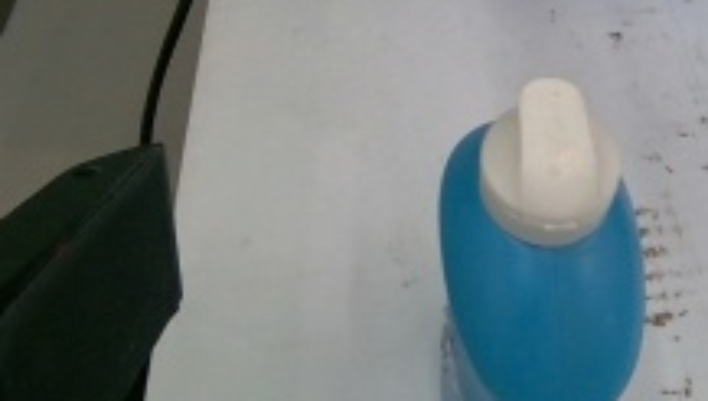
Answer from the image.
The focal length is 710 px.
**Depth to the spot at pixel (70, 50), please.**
about 1338mm

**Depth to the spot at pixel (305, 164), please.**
about 393mm

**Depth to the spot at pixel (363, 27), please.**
about 439mm

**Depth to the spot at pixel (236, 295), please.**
about 359mm

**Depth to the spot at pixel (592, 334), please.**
about 167mm

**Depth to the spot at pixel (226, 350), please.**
about 346mm

